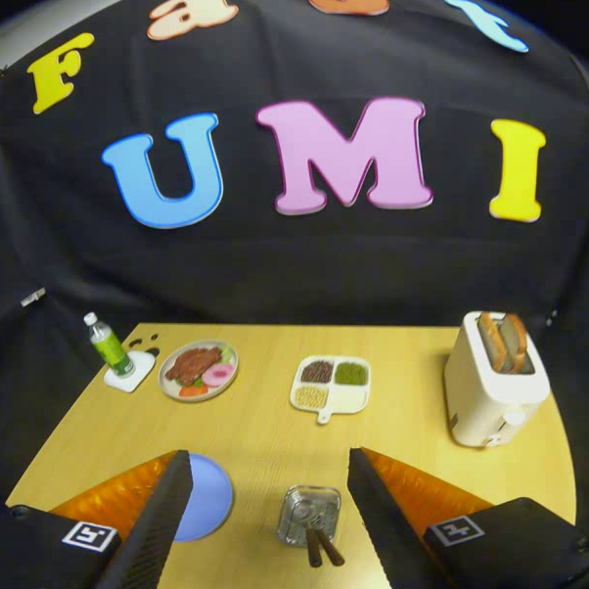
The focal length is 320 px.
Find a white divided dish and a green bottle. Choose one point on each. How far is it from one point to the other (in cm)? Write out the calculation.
White divided dish: pixel (343, 396), depth ≈ 60.0 cm
Green bottle: pixel (104, 339), depth ≈ 70.8 cm
Offset in the image plane ≈ 56.1 cm
Depth offset = 70.8 - 60.0 = 10.8 cm
Straight-line distance = √(offset in the image plane² + depth offset²) = √(56.1² + 10.8²) = 57.1 cm
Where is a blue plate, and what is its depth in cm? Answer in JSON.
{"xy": [208, 506], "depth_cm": 44.7}
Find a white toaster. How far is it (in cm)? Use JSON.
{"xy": [495, 398], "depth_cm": 34.7}
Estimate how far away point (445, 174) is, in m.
0.542
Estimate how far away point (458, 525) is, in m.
0.065
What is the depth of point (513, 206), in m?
0.536
